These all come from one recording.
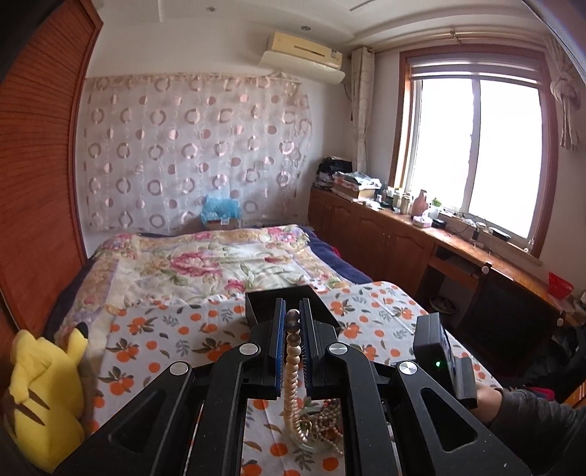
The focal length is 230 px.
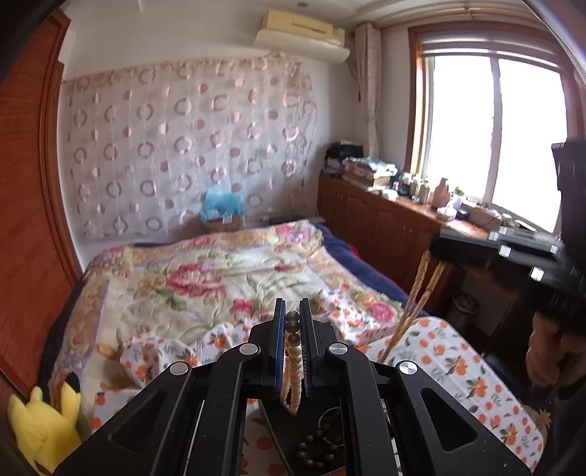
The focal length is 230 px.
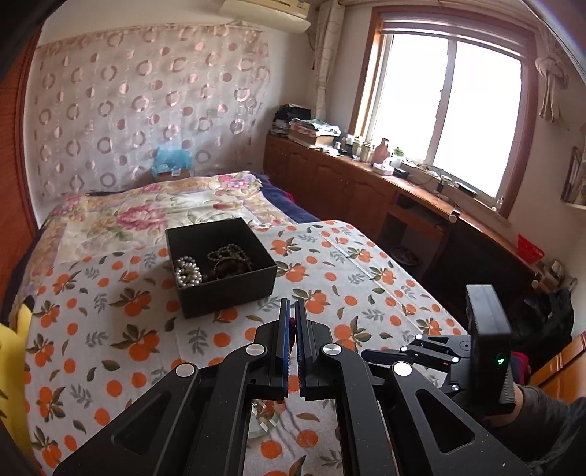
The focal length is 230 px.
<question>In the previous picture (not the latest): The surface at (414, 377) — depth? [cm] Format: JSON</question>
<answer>{"result_cm": 5.9}</answer>
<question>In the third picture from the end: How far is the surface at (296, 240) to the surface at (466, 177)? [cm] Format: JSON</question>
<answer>{"result_cm": 148.0}</answer>
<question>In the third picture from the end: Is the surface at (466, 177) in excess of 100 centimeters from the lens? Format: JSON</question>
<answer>{"result": true}</answer>
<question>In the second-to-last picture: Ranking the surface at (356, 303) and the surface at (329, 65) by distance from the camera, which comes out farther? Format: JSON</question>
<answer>{"result": "surface at (329, 65)"}</answer>
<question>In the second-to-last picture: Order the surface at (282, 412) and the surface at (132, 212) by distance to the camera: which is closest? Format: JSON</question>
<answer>{"result": "surface at (282, 412)"}</answer>
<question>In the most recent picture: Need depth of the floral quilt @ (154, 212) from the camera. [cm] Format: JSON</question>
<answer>{"result_cm": 95.8}</answer>
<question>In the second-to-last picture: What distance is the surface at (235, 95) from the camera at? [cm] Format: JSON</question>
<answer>{"result_cm": 149.8}</answer>
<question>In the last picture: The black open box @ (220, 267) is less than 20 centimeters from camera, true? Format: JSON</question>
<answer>{"result": false}</answer>
